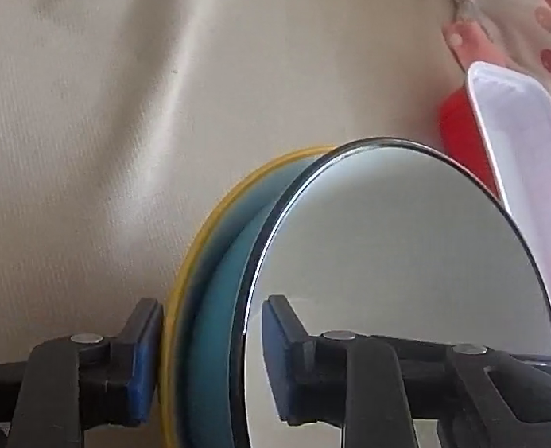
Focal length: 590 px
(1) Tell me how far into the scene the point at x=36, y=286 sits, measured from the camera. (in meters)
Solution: 0.182m.
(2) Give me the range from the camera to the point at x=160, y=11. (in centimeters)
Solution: 24.6cm.
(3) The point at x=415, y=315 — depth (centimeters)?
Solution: 20.2cm.
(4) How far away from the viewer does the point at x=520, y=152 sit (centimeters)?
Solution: 39.8cm.
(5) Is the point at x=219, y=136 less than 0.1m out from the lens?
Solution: No.
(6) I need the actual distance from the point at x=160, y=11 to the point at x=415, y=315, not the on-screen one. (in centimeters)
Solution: 16.5cm.
